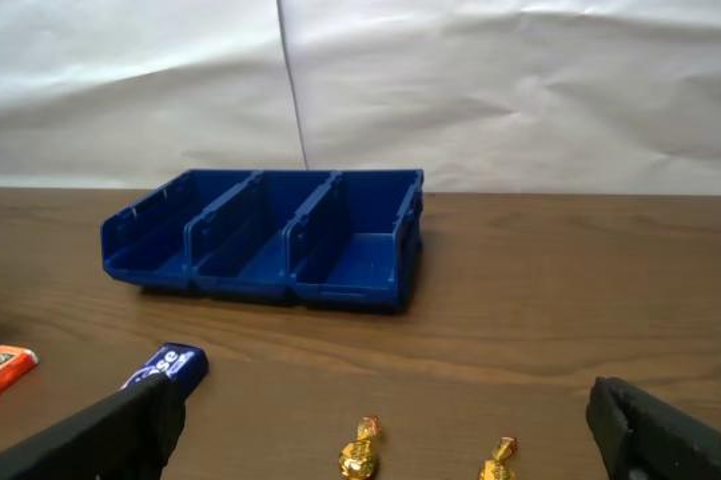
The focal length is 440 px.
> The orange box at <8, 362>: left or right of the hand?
left
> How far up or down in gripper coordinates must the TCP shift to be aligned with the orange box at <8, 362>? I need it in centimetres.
17.7 down
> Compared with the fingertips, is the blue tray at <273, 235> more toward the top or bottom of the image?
top
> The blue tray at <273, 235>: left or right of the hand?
left
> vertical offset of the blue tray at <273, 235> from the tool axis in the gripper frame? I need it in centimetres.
16.3 down
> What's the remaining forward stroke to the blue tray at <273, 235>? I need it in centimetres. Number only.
38.7
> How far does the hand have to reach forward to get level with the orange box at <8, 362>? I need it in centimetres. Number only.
18.5
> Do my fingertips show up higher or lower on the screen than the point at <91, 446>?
higher
